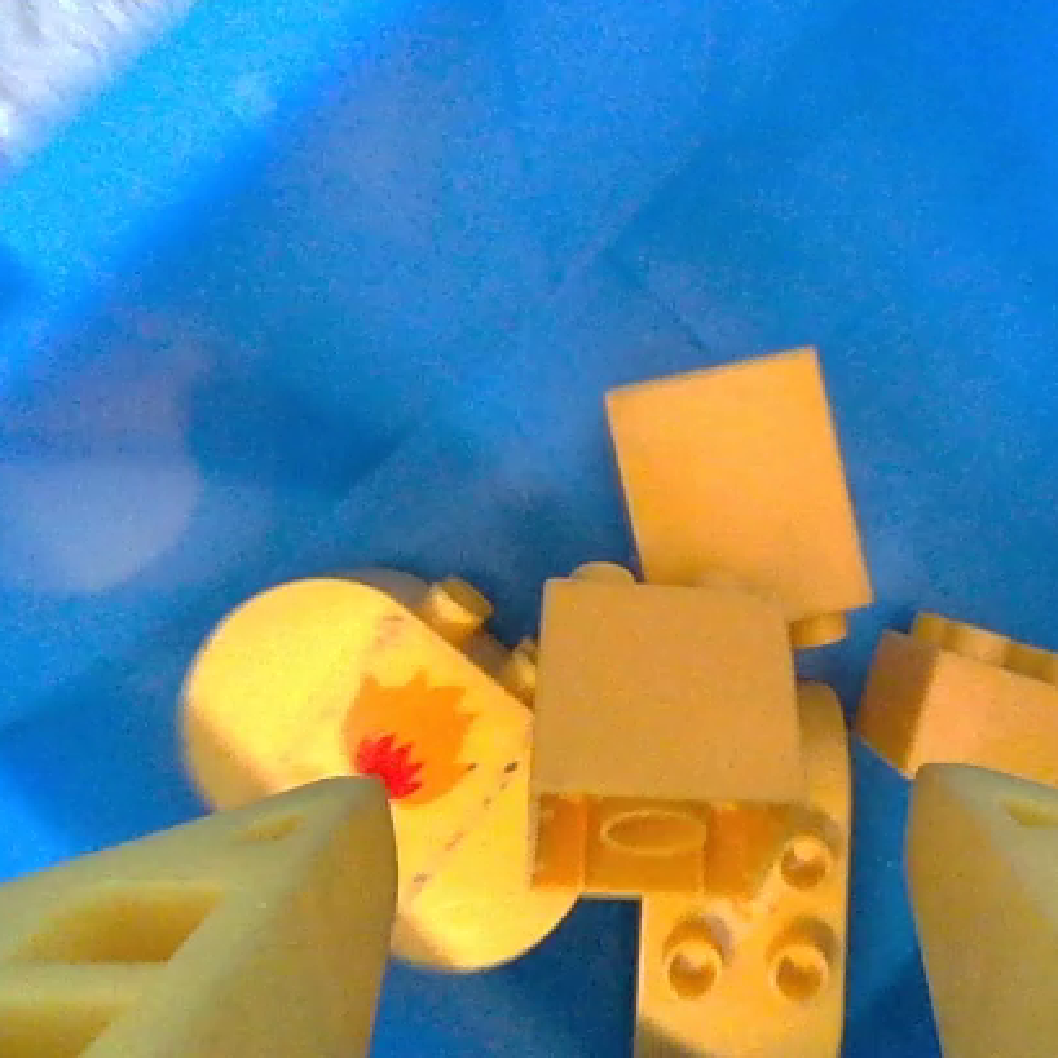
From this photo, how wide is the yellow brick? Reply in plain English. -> 1.2 inches wide.
